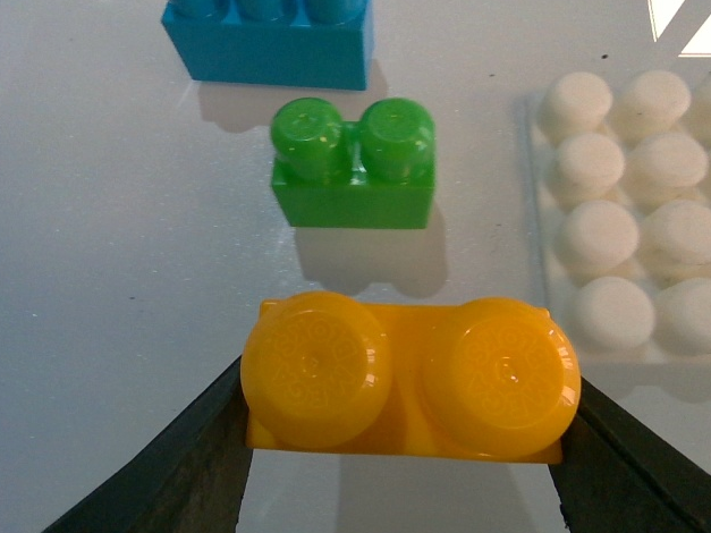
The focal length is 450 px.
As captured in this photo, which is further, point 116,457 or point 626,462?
point 116,457

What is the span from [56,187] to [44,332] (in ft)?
0.251

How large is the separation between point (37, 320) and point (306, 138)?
152 mm

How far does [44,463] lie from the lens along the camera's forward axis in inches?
7.17

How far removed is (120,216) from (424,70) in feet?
0.559

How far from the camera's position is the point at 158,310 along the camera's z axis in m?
0.200

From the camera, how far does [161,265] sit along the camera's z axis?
0.208 m

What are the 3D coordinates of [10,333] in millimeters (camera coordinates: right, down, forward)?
(-156, 31, 202)

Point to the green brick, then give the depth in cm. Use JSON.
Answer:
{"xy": [355, 168], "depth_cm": 17.1}

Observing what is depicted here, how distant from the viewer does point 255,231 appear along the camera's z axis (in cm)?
21.1

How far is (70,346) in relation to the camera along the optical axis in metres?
0.198

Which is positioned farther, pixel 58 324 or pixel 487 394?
pixel 58 324

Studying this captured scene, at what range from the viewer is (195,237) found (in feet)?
0.697

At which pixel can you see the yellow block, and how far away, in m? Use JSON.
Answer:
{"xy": [407, 377], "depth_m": 0.083}

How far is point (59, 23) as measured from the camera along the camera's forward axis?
0.890ft

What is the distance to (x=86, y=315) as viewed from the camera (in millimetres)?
202

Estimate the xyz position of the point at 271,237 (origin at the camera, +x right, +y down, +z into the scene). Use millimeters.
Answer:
(-39, -13, 210)

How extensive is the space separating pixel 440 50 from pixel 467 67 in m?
0.018

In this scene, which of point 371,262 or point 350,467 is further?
point 371,262
